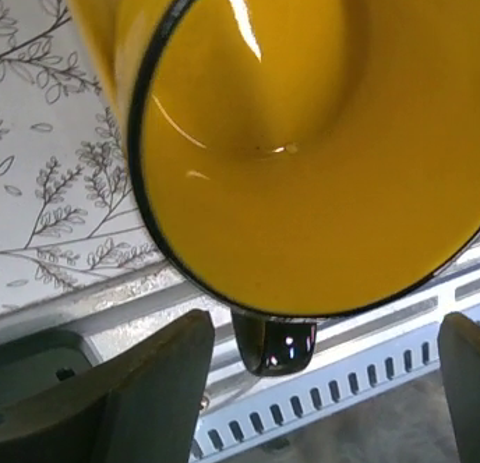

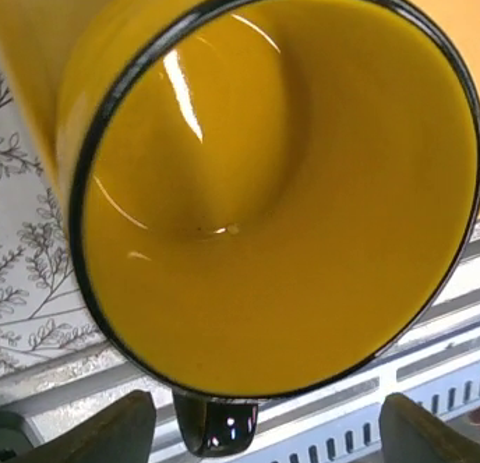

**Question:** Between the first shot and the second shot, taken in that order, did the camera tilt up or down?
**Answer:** up

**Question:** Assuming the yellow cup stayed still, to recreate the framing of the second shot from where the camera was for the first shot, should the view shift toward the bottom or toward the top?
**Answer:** toward the top

